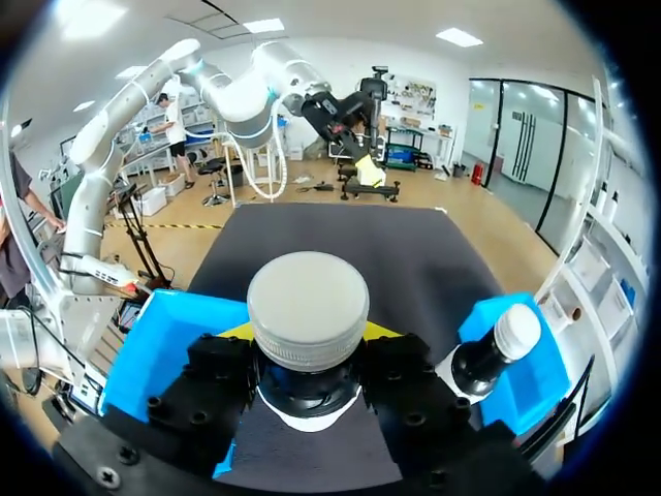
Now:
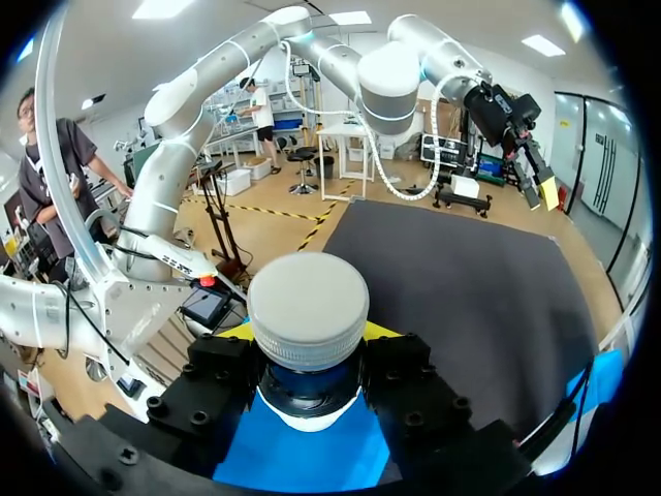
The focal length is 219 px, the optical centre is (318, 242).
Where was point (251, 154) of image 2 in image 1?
[166, 171]
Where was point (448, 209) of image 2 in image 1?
[356, 199]
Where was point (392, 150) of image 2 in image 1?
[301, 151]
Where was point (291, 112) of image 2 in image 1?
[202, 124]
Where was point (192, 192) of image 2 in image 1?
[114, 217]
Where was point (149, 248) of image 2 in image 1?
[84, 267]
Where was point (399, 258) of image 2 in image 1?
[267, 246]
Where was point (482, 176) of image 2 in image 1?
[392, 164]
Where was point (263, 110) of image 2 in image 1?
[175, 125]
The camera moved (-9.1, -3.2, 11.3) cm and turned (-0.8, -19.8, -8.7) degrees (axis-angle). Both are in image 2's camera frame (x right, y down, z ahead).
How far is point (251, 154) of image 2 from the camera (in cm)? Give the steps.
In image 1: (166, 171)
Lens distortion: too large to triangulate
Estimated depth ≈ 387.3 cm
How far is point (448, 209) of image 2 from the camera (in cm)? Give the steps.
In image 1: (356, 199)
Lens distortion: too large to triangulate
Estimated depth ≈ 207.2 cm
